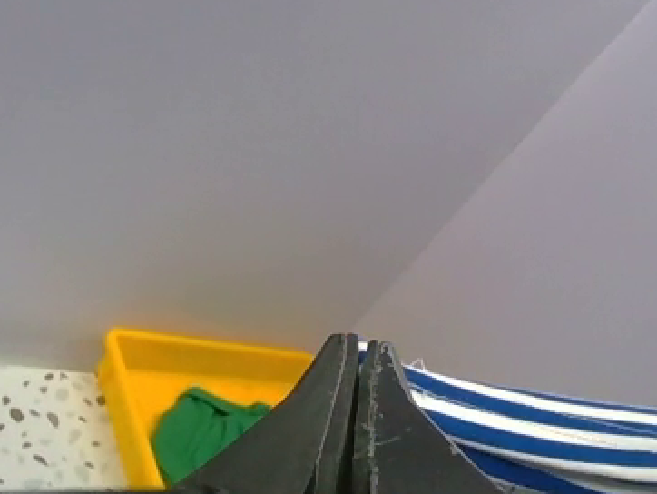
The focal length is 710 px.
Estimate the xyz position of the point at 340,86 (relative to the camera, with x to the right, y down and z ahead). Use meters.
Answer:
(0.015, -0.184, 0.811)

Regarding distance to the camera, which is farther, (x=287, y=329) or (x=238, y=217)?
(x=287, y=329)

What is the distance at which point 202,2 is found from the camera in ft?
2.222

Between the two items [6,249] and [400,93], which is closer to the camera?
[6,249]

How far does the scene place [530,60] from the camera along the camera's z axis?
0.905m

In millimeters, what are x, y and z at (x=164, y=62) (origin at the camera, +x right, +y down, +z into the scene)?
(-159, -180, 705)

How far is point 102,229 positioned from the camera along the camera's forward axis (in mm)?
818

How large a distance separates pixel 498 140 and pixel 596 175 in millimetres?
147

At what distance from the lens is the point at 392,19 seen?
30.50 inches

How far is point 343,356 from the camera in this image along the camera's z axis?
0.424ft

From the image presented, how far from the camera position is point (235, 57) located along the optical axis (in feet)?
2.401

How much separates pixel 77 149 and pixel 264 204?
0.237 meters

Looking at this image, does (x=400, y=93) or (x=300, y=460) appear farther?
(x=400, y=93)

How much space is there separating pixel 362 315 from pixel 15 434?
1.769 ft

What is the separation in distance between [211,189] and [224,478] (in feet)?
2.552

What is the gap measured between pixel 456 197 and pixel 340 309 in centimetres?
25.6

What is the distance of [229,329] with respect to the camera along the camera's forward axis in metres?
1.038

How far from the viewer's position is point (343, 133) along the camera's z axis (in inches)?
33.98

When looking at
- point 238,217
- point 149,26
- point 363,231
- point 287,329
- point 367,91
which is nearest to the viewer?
point 149,26

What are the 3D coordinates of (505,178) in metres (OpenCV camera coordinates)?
(0.262, -0.101, 1.025)

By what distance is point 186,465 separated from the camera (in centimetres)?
87.2

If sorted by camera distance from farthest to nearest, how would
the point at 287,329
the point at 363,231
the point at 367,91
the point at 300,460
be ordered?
the point at 287,329 > the point at 363,231 > the point at 367,91 > the point at 300,460

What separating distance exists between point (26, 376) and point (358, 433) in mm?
851
